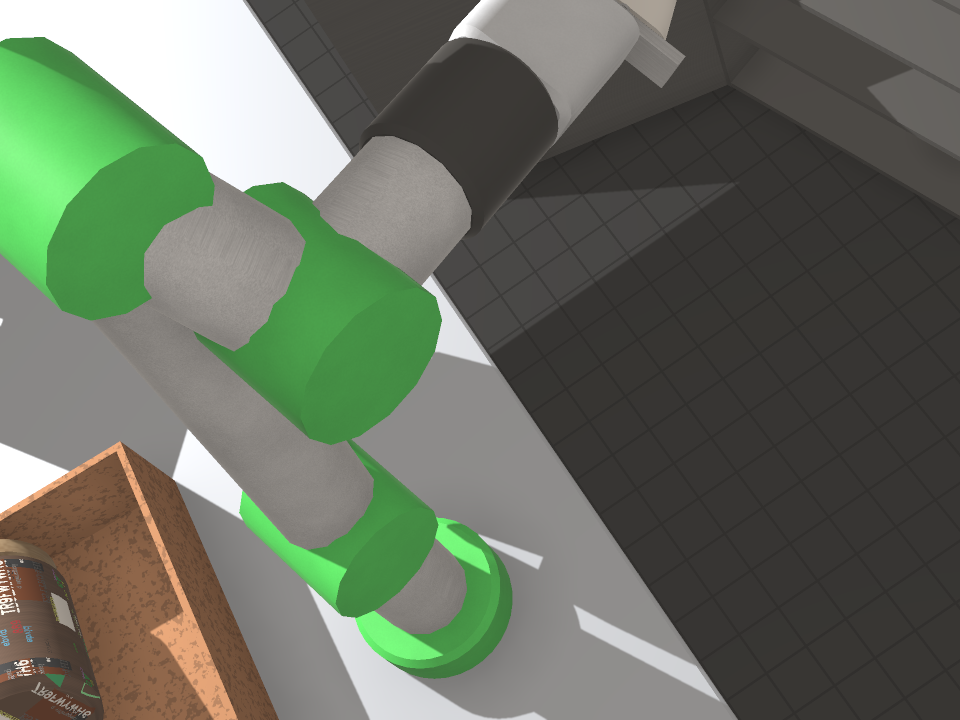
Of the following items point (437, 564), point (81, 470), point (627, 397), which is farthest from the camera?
point (627, 397)

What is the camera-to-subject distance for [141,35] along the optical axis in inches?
48.49

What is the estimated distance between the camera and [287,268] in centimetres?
59.2

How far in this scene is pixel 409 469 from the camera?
1040 mm

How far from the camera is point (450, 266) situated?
6.706 ft

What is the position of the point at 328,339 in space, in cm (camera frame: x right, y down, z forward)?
(-5.1, -0.7, 57.9)

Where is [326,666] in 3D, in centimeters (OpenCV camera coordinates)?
(-9.1, 18.1, 100.7)

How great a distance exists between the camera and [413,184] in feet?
2.06

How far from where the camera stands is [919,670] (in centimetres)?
171.4

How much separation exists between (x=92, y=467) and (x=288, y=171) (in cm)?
25.4

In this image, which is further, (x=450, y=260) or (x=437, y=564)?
(x=450, y=260)

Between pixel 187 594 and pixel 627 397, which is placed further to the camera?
pixel 627 397

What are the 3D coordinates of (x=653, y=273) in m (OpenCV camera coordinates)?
(0.200, -0.100, 1.965)

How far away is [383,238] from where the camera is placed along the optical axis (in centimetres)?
61.6

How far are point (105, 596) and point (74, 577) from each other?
0.088 ft

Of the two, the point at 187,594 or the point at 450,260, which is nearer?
the point at 187,594

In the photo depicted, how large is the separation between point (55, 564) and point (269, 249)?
55.7 centimetres

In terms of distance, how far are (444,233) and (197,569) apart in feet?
1.47

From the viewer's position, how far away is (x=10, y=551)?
39.95 inches

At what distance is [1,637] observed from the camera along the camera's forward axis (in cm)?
95.6

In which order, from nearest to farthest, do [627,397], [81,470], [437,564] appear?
[437,564]
[81,470]
[627,397]

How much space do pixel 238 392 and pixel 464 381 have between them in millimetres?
389

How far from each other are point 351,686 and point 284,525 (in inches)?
9.34
